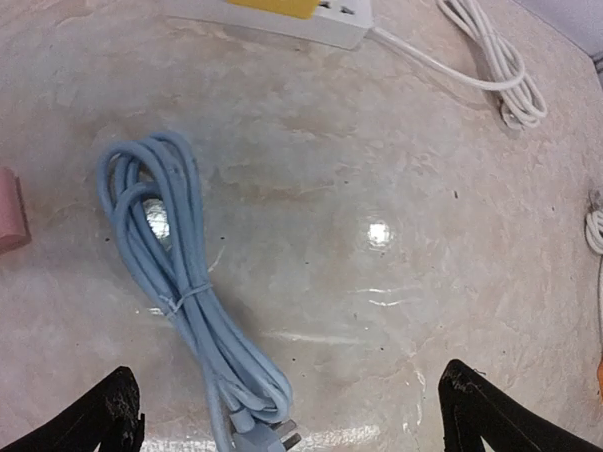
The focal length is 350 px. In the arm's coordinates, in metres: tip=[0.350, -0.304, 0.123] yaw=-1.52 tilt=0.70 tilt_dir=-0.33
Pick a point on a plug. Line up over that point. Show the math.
Plug: pixel (264, 437)
Spot straight below the gripper: (238, 339)
Gap right in the image ≈ 0.014 m
Gap up in the image ≈ -0.060 m
Image right, in the arm's axes = (cos(yaw), sin(yaw)) = (cos(-1.52), sin(-1.52)) = (0.051, -0.999)
Image up, in the arm's axes = (-sin(yaw), cos(yaw)) = (0.999, 0.051)
Move = gap right × image right + gap up × image up = 0.014 × (0.051, -0.999) + (-0.060) × (0.999, 0.051) = (-0.059, -0.017) m
New position = tip + move = (0.350, -0.304) + (-0.059, -0.017) = (0.291, -0.321) m
Length of the move = √((-0.059)² + (-0.017)²) = 0.061 m
Already lined up (within 0.02 m)? 0.061 ≥ 0.02, so no
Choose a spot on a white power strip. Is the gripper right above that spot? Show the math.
White power strip: pixel (341, 21)
Spot straight below the gripper: (238, 339)
Gap right in the image ≈ 0.071 m
Gap up in the image ≈ 0.209 m
Image right, in the arm's axes = (cos(yaw), sin(yaw)) = (cos(-1.52), sin(-1.52)) = (0.051, -0.999)
Image up, in the arm's axes = (-sin(yaw), cos(yaw)) = (0.999, 0.051)
Move = gap right × image right + gap up × image up = 0.071 × (0.051, -0.999) + 0.209 × (0.999, 0.051) = (0.212, -0.060) m
New position = tip + move = (0.350, -0.304) + (0.212, -0.060) = (0.562, -0.364) m
Length of the move = √(0.212² + (-0.060)²) = 0.220 m
Lined up (within 0.02 m)? 0.220 ≥ 0.02, so no
